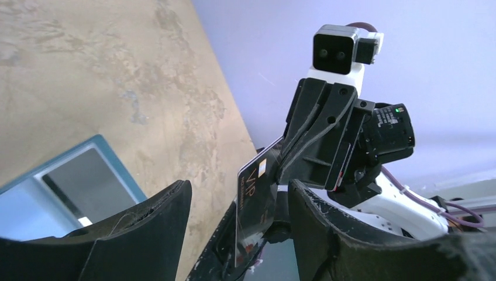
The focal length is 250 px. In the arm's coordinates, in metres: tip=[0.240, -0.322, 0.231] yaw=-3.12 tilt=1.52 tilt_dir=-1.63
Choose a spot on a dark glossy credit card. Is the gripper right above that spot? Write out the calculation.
Dark glossy credit card: pixel (257, 185)
Spot straight below the gripper: (39, 239)
Offset right in the image ~ 0.020 m
Offset up in the image ~ 0.008 m
Image right, in the arm's axes = (cos(yaw), sin(yaw)) = (cos(-3.12), sin(-3.12)) = (-1.000, -0.022)
Image up, in the arm's axes = (-sin(yaw), cos(yaw)) = (0.022, -1.000)
Move = offset right * image right + offset up * image up = 0.020 * (-1.000, -0.022) + 0.008 * (0.022, -1.000) = (-0.020, -0.008) m
Goal = tip + move = (0.240, -0.322) + (-0.020, -0.008) = (0.220, -0.330) m
Length of the move = sqrt((-0.020)**2 + (-0.008)**2) = 0.022 m
Lined up (within 0.02 m)? 0.022 >= 0.02, so no
